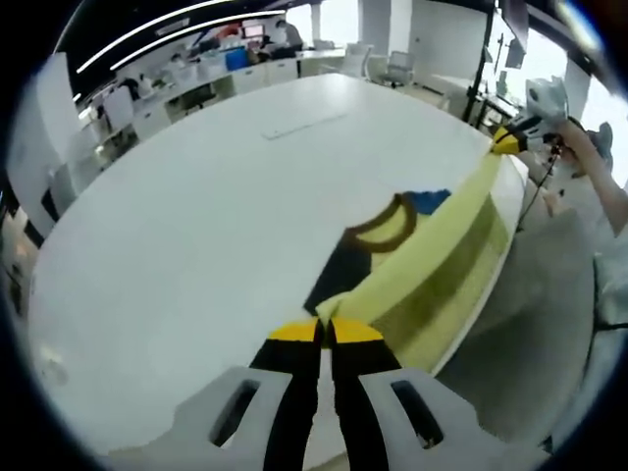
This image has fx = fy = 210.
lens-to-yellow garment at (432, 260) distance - 6.1 inches
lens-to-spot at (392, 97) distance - 28.9 inches
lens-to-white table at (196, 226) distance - 12.6 inches
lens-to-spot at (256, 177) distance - 15.5 inches
